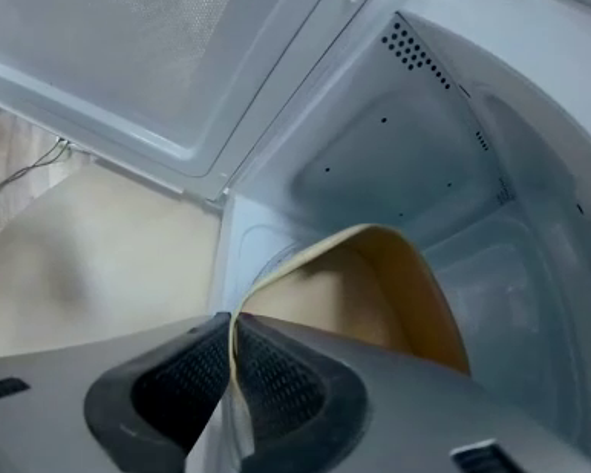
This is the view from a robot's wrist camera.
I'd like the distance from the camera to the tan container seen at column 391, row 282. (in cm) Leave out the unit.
16.7
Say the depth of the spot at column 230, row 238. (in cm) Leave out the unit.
18.1
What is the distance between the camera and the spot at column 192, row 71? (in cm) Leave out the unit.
11.5
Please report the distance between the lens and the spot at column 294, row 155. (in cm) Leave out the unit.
16.7
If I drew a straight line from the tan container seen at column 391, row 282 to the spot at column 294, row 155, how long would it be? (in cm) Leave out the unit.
11.4
